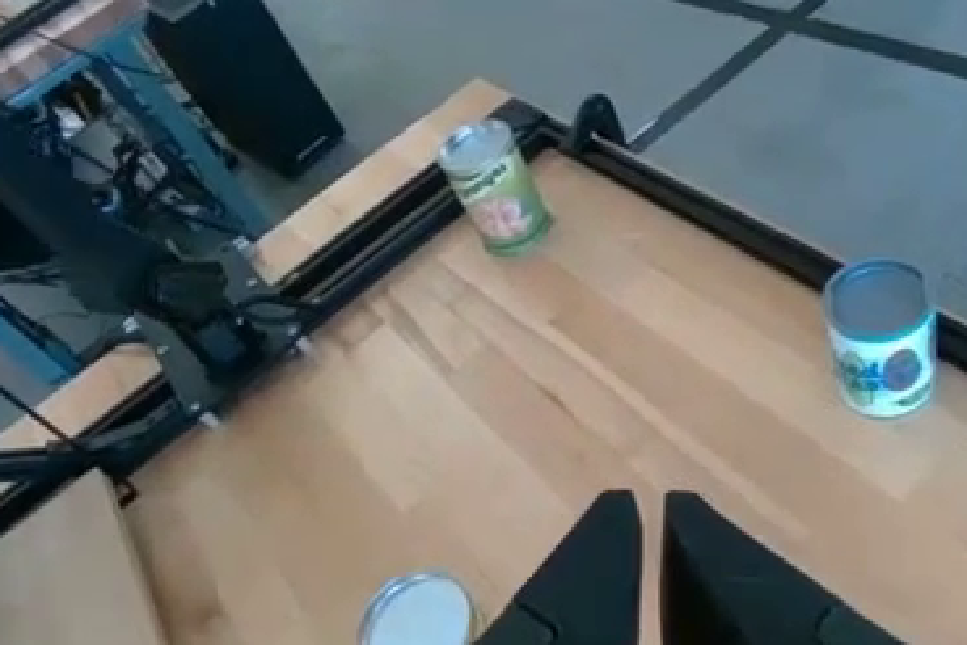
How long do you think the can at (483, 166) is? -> 5 inches.
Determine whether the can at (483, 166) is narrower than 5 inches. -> Yes.
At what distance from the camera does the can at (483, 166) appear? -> 28 inches.
